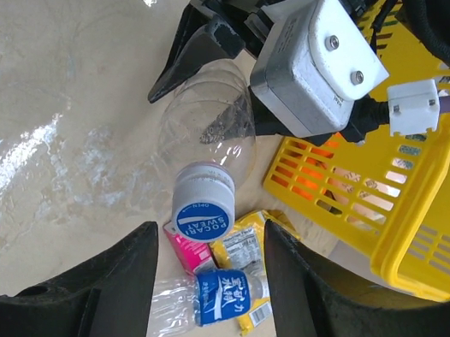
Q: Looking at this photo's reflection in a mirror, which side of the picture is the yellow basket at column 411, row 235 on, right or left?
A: left
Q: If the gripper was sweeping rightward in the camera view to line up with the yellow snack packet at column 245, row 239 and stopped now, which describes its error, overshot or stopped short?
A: stopped short
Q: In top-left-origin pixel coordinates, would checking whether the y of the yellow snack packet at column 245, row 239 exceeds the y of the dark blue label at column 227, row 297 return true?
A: no
